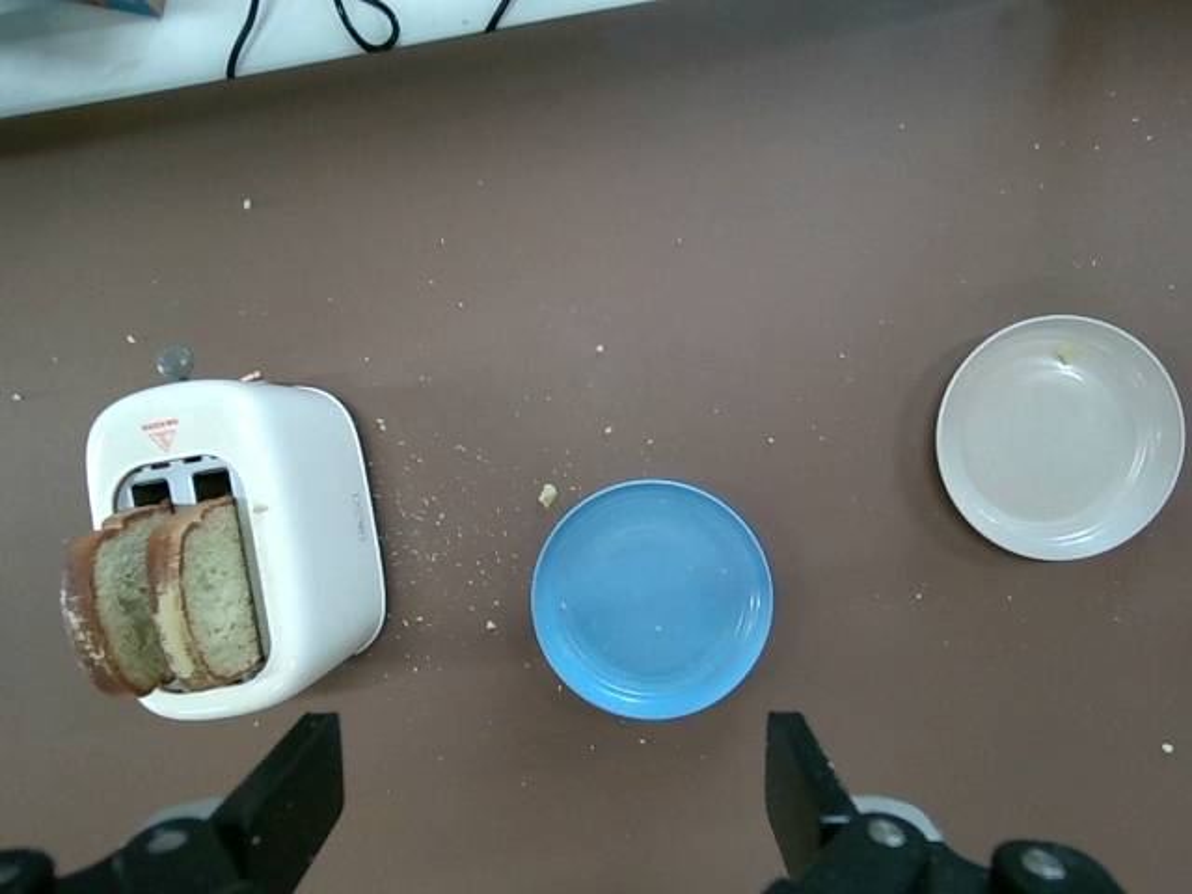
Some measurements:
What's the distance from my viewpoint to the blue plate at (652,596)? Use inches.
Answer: Approximately 23.9 inches.
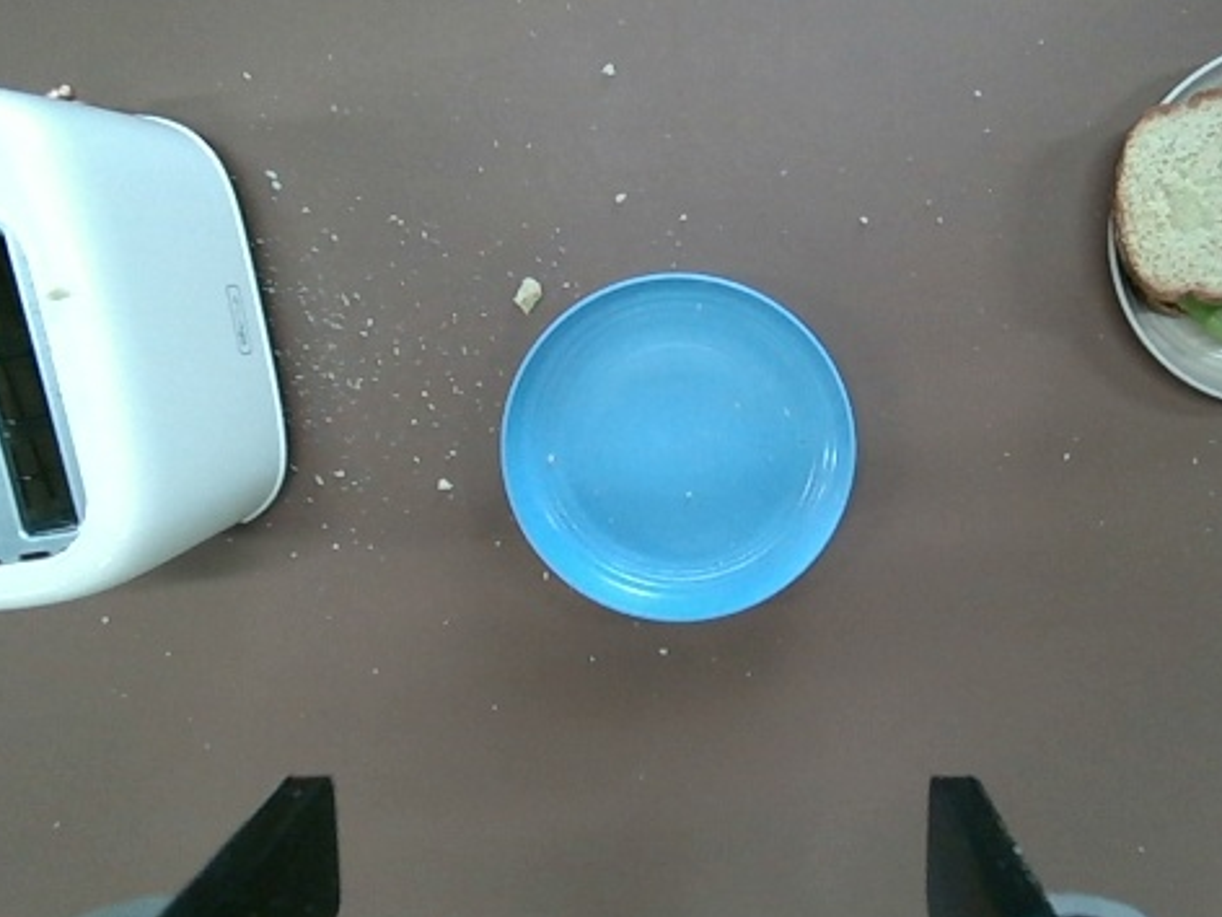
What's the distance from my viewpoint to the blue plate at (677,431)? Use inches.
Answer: Approximately 22.6 inches.
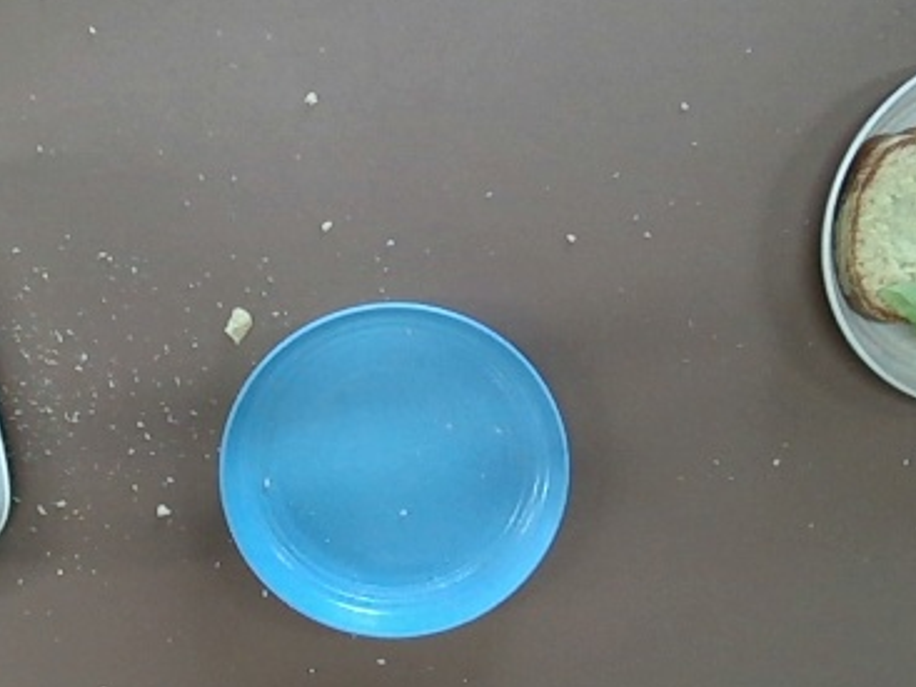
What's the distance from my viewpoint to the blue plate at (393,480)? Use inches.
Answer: Approximately 22.3 inches.
